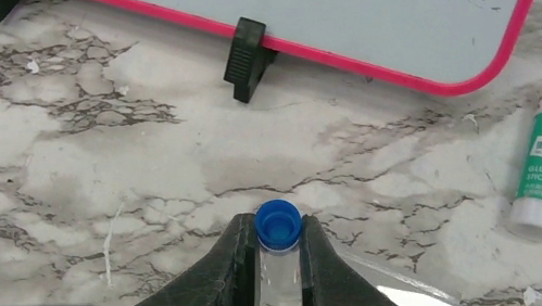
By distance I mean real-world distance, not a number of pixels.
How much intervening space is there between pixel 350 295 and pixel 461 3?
0.158m

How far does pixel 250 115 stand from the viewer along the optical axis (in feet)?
0.812

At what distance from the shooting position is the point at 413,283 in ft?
0.679

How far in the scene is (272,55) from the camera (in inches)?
9.91

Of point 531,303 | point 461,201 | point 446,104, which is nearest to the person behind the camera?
point 531,303

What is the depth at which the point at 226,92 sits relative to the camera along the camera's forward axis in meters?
0.254

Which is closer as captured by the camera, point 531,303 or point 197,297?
point 197,297

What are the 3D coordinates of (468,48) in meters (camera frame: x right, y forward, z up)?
(0.085, 0.200, 0.045)

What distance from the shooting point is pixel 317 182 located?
23.0 cm

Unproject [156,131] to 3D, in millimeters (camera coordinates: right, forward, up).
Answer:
(-58, 247, 11)

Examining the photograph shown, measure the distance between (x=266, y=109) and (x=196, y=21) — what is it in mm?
56

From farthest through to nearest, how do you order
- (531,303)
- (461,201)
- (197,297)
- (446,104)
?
(446,104), (461,201), (531,303), (197,297)

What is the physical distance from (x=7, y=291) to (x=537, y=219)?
23.9 cm

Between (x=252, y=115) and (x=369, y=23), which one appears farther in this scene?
(x=252, y=115)

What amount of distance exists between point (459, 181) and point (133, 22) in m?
0.200

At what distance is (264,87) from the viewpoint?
254 millimetres

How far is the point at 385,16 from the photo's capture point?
0.207 m

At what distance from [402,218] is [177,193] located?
0.109 m

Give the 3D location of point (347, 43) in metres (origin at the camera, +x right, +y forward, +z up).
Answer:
(0.035, 0.217, 0.050)

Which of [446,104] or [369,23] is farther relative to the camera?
[446,104]

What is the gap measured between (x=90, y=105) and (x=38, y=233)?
0.071 m

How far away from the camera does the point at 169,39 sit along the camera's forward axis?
0.271m

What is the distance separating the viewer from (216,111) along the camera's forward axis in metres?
0.250
